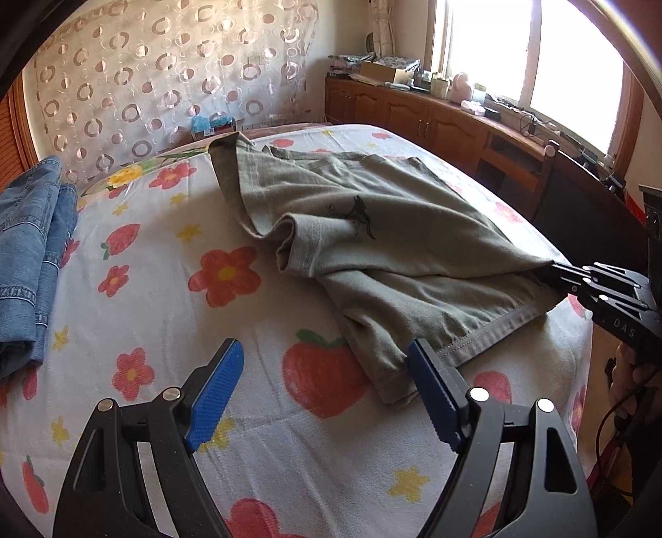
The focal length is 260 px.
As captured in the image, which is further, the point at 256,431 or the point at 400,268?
the point at 400,268

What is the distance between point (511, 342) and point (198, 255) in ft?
0.769

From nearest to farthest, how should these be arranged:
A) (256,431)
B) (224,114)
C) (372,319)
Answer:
1. (256,431)
2. (372,319)
3. (224,114)

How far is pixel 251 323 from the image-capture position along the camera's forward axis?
0.477ft

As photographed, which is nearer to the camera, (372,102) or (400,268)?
(400,268)

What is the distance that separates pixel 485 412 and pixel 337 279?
109 millimetres

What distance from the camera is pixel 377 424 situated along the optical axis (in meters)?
0.111

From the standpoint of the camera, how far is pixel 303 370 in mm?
129

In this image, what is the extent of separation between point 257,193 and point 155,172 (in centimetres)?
21.6

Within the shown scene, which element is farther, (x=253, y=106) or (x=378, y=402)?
(x=253, y=106)

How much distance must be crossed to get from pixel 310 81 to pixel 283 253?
2.086 metres

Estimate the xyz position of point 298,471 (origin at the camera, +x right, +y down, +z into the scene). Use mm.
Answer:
(-12, 87, 94)

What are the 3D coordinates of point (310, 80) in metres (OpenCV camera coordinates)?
(-0.112, -1.557, 1.556)

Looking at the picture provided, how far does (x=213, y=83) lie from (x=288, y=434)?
78.83 inches

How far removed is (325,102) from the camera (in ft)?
5.740

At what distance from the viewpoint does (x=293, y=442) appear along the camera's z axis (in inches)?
4.08

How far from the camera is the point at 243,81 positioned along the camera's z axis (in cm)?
136.0

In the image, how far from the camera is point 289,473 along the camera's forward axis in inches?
3.67

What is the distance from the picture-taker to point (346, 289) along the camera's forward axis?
0.148 meters

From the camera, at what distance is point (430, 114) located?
1.096 m

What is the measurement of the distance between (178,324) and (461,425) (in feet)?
0.509

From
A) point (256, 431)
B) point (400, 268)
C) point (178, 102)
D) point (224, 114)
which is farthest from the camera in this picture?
point (224, 114)

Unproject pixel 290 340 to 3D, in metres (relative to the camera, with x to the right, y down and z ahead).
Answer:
(-0.019, 0.033, 0.140)
